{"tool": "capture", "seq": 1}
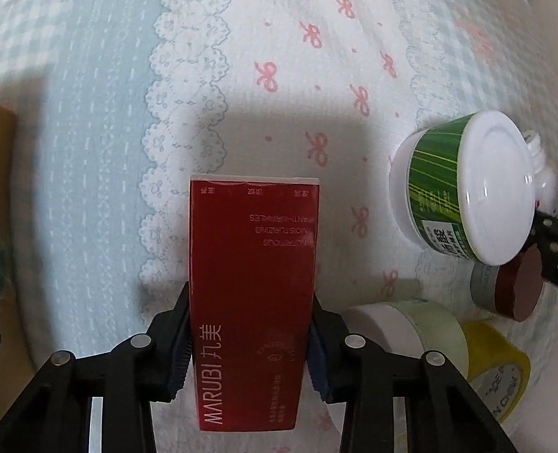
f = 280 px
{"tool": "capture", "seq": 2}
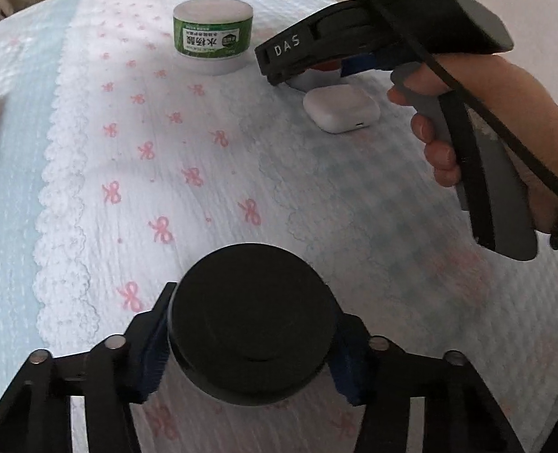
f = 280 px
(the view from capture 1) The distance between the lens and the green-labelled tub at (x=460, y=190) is 9.3 cm.
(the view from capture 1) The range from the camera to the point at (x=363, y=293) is 13.5 cm.
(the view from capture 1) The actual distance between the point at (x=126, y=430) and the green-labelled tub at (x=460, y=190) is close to 13.1 cm.
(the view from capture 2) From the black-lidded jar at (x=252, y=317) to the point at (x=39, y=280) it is 12.0 cm.
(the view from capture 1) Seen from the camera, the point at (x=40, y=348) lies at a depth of 9.3 cm.
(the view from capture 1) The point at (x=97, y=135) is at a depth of 9.8 cm.
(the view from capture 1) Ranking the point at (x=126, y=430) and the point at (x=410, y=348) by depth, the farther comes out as the point at (x=410, y=348).
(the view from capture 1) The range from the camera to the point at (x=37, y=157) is 8.9 cm.
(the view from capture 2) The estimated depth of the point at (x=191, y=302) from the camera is 8.4 cm.
